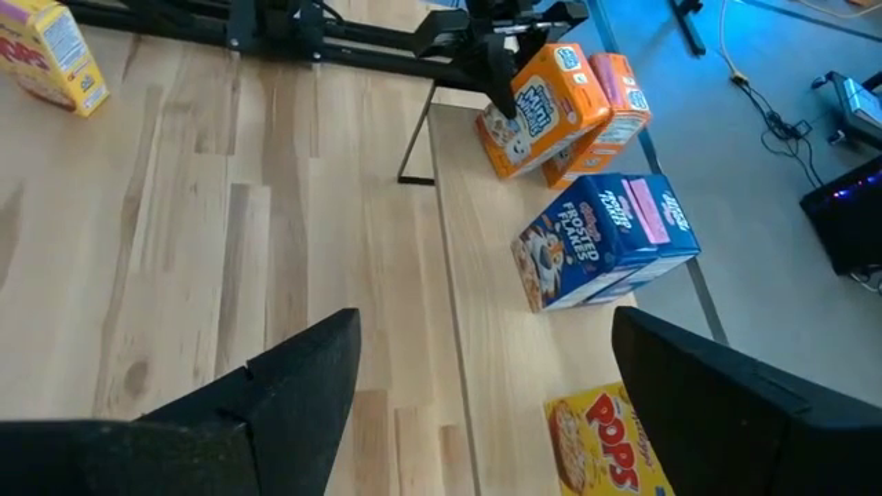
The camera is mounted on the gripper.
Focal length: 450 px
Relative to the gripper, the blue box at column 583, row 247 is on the right.
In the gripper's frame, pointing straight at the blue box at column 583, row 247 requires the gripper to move down.
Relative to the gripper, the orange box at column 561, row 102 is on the right.
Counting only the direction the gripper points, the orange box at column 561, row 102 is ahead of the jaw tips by 306 millimeters.
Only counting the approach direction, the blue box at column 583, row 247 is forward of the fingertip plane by 221 millimeters.
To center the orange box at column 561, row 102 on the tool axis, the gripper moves 85 millimeters right and 39 millimeters up.
